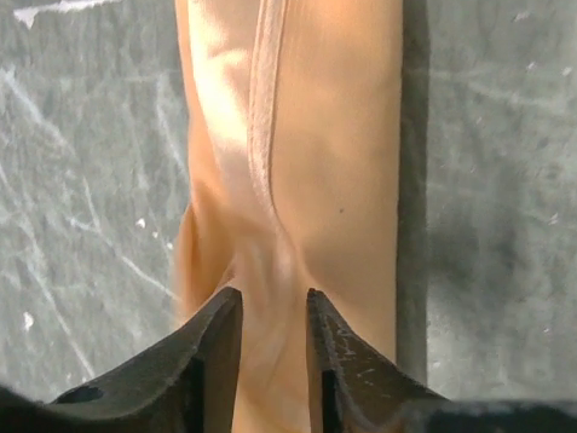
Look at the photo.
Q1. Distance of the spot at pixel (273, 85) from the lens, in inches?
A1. about 6.3 in

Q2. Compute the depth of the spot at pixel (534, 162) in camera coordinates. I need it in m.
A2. about 0.142 m

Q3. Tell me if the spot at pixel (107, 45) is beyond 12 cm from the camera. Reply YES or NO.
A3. YES

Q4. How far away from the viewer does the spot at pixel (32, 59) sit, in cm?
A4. about 28.6 cm

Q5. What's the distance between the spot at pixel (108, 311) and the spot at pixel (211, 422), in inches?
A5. about 7.5 in

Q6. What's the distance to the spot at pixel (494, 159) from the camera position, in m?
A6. about 0.149 m

